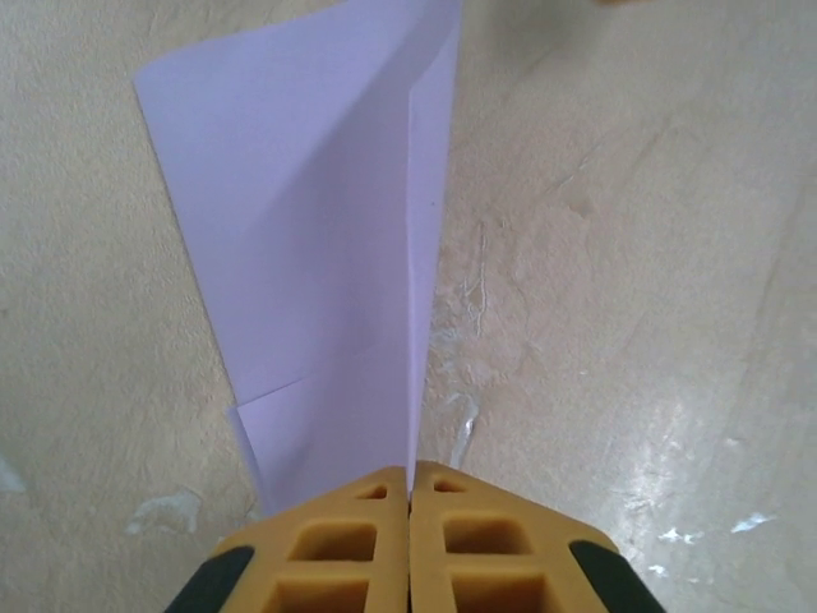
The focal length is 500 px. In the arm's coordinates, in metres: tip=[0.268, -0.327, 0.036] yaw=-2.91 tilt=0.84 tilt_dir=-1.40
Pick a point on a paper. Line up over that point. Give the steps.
Paper: pixel (319, 230)
Spot straight below the gripper: (401, 488)
Gap right in the picture ≈ -0.022 m
Gap up in the picture ≈ 0.064 m
Picture right, in the arm's axes = (cos(yaw), sin(yaw)) = (cos(-2.91), sin(-2.91)) = (-0.973, -0.230)
Picture up, in the arm's axes = (-sin(yaw), cos(yaw)) = (0.230, -0.973)
Move = gap right × picture right + gap up × picture up = -0.022 × (-0.973, -0.230) + 0.064 × (0.230, -0.973) = (0.036, -0.057) m
New position = tip + move = (0.268, -0.327) + (0.036, -0.057) = (0.304, -0.384) m
Length of the move = √(0.036² + (-0.057)²) = 0.067 m
Lined up already (within 0.02 m)? 0.067 ≥ 0.02, so no
